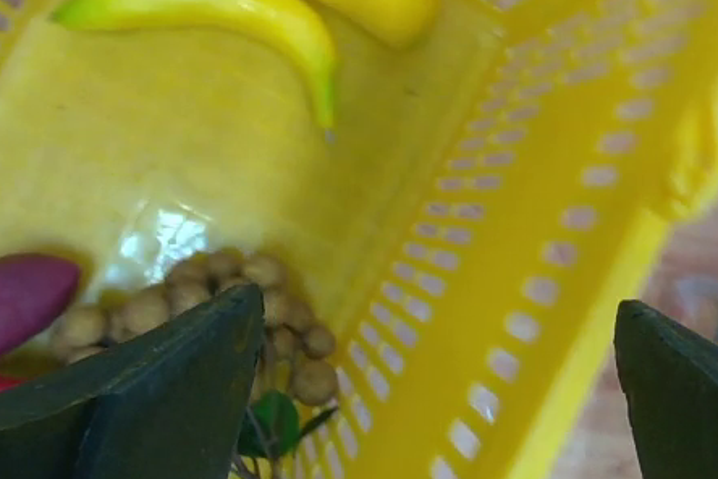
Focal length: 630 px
1. If this photo were printed on thin paper, held up to a light and viewed from the back, on which side would the yellow banana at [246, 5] be: right or left?
(A) right
(B) left
A
2. Scanning this image left to right, as in English, would you reach the yellow banana before or after the centre?
(A) after
(B) before
B
3. If an object sitting exactly at the photo's centre swapped places with the yellow plastic basket at [505, 180], which way would the yellow plastic basket at [505, 180] move, right or left?
(A) right
(B) left
B
